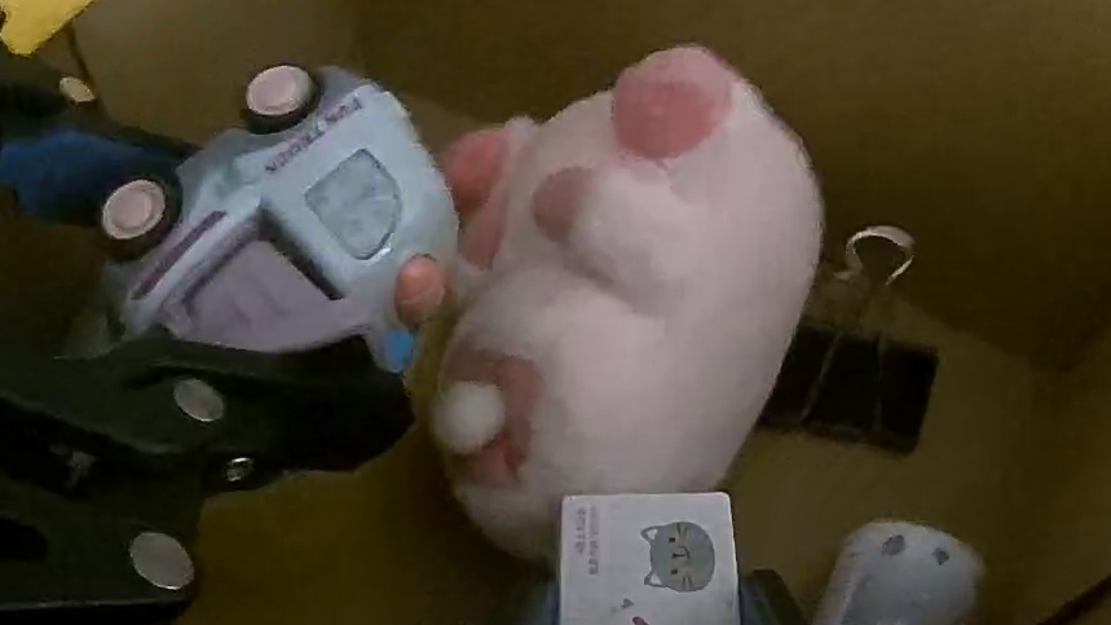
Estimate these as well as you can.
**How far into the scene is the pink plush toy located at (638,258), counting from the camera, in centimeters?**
17.5 centimeters

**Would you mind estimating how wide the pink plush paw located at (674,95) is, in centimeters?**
2.2 centimeters

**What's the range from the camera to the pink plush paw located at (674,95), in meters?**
0.172 meters

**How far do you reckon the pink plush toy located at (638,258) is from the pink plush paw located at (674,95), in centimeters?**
3.1 centimeters

